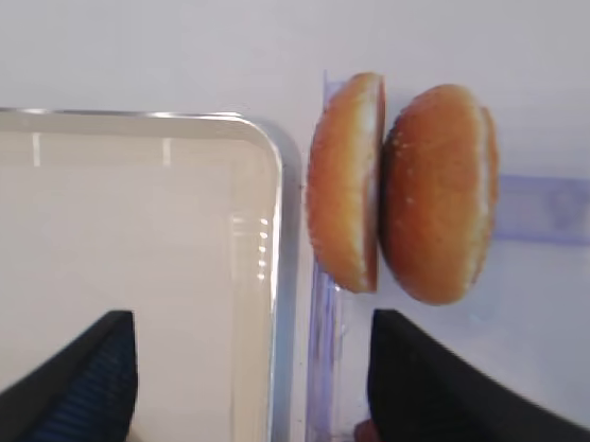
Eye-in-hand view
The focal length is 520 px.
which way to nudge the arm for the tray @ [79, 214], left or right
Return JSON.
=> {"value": "left"}
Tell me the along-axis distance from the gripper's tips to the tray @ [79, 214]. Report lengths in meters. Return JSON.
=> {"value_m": 0.199}
